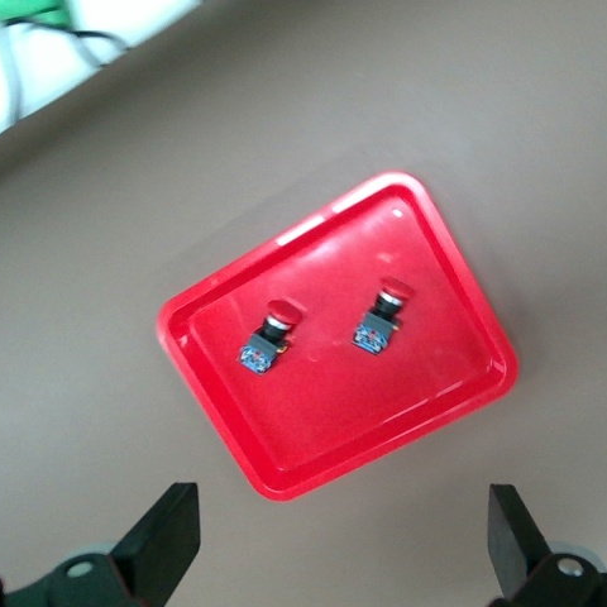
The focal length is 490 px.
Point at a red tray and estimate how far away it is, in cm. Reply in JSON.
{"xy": [331, 407], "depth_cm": 56.4}
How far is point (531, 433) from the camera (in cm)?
54.8
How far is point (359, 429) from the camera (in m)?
0.565
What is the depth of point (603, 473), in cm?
54.8
